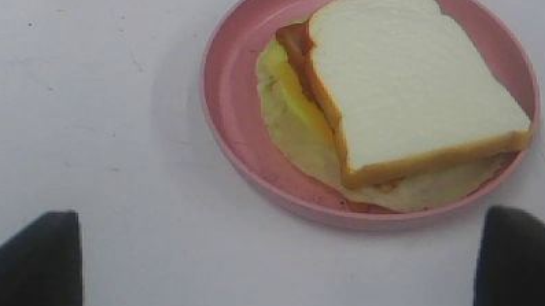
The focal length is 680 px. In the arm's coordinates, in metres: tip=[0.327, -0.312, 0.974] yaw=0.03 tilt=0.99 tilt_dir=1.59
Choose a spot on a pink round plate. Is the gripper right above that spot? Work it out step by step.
Pink round plate: pixel (238, 52)
Going straight down, the gripper lands: below the image
Offset right in the image ≈ -0.016 m
Offset up in the image ≈ 0.244 m
Image right, in the arm's axes = (cos(yaw), sin(yaw)) = (cos(0.03), sin(0.03)) = (1.000, 0.030)
Image up, in the arm's axes = (-sin(yaw), cos(yaw)) = (-0.030, 1.000)
Move = offset right × image right + offset up × image up = -0.016 × (1.000, 0.030) + 0.244 × (-0.030, 1.000) = (-0.023, 0.244) m
New position = tip + move = (0.327, -0.312) + (-0.023, 0.244) = (0.304, -0.068) m
Length of the move = √((-0.023)² + 0.244²) = 0.245 m
Lined up (within 0.02 m)? 0.245 ≥ 0.02, so no
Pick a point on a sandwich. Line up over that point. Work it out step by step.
Sandwich: pixel (404, 89)
Going straight down, the gripper lands: below the image
Offset right in the image ≈ 0.081 m
Offset up in the image ≈ 0.181 m
Image right, in the arm's axes = (cos(yaw), sin(yaw)) = (cos(0.03), sin(0.03)) = (1.000, 0.030)
Image up, in the arm's axes = (-sin(yaw), cos(yaw)) = (-0.030, 1.000)
Move = offset right × image right + offset up × image up = 0.081 × (1.000, 0.030) + 0.181 × (-0.030, 1.000) = (0.076, 0.183) m
New position = tip + move = (0.327, -0.312) + (0.076, 0.183) = (0.403, -0.129) m
Length of the move = √(0.076² + 0.183²) = 0.198 m
Already lined up (within 0.02 m)? 0.198 ≥ 0.02, so no
